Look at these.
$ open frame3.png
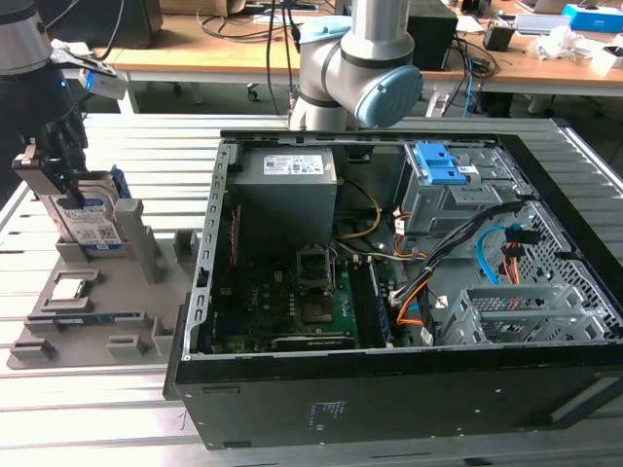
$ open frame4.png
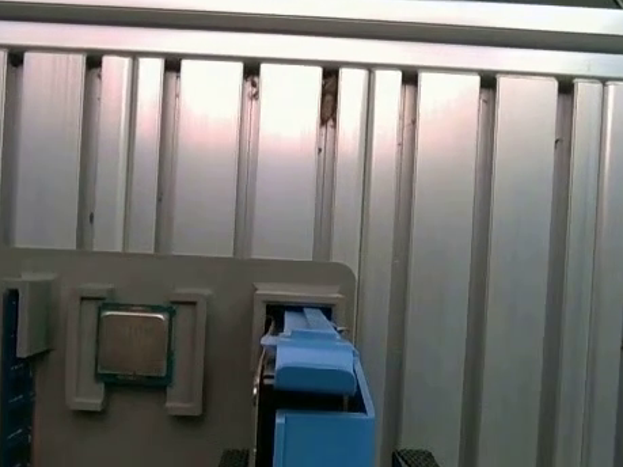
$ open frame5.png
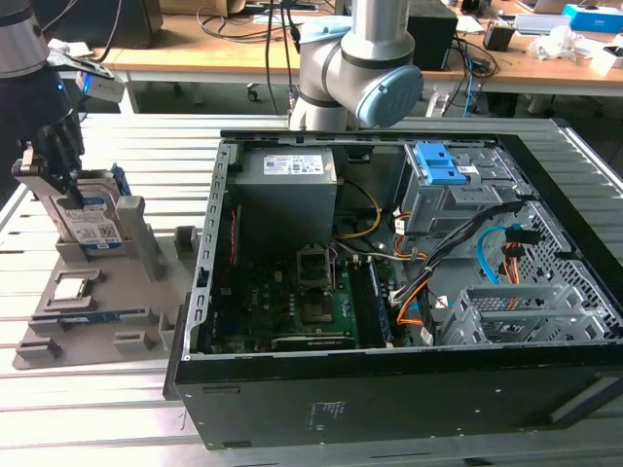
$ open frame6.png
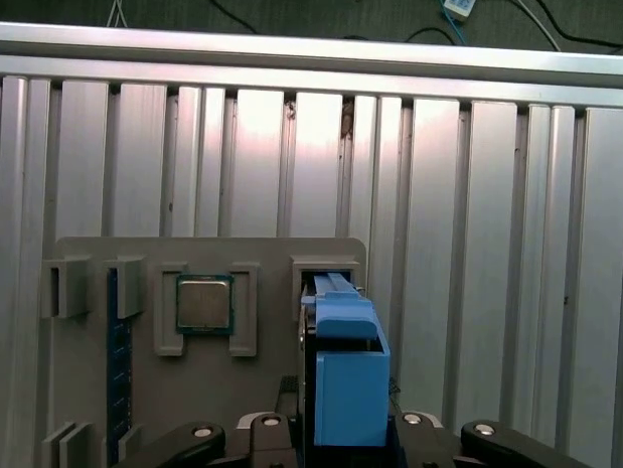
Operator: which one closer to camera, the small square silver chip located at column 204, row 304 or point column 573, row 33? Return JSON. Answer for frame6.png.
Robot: {"answer": "small square silver chip located at column 204, row 304"}
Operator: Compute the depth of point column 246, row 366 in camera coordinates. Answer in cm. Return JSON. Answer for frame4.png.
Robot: {"answer_cm": 25.7}
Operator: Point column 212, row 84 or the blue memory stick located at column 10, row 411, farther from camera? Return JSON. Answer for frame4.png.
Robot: {"answer": "point column 212, row 84"}
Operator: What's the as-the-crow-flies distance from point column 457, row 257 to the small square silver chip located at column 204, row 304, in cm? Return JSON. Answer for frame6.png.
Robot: {"answer_cm": 17.2}
